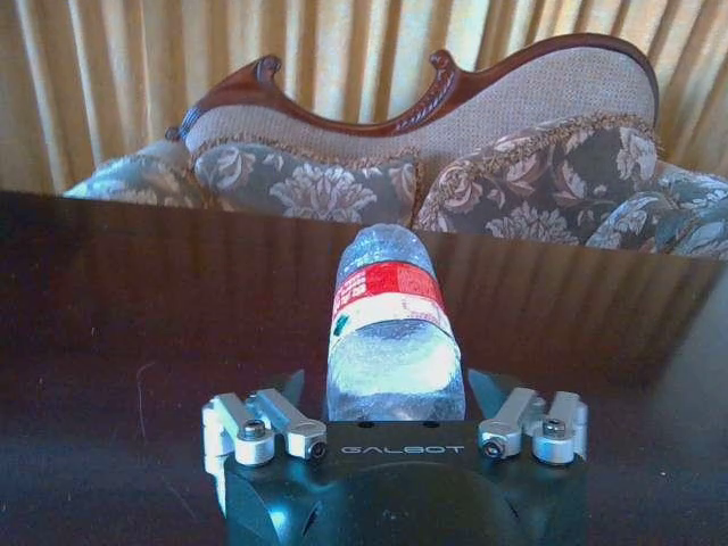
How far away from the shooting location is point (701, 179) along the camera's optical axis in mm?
1344

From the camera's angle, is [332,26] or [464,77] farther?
[332,26]

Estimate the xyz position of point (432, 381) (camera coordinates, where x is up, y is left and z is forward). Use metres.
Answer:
(-0.050, -0.033, 0.218)

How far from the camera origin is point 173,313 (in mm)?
302

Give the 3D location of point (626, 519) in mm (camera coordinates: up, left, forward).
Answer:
(-110, -118, 202)

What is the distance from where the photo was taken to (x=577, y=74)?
146.8 centimetres

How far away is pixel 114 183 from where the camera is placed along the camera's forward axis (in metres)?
1.11

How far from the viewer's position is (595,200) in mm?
1376

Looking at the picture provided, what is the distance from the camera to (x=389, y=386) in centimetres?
21.7

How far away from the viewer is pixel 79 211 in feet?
1.39

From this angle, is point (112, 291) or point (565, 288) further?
point (565, 288)

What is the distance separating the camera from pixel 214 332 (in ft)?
0.95

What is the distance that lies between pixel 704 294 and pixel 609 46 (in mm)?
1395

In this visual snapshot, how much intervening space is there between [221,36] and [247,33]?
113 mm

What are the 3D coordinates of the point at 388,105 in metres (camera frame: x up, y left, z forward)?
(0.784, -0.103, 2.030)

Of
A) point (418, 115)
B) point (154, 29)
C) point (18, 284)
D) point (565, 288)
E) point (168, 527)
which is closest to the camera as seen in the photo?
point (168, 527)

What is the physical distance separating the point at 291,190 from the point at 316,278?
1.02 meters

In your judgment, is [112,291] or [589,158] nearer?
[112,291]

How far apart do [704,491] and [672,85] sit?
8.036 ft

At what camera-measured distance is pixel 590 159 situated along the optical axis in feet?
4.43

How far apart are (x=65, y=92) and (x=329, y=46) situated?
1.16 meters

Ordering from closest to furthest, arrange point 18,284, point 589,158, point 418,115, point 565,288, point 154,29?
point 18,284 → point 565,288 → point 589,158 → point 418,115 → point 154,29

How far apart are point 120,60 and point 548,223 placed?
1852mm
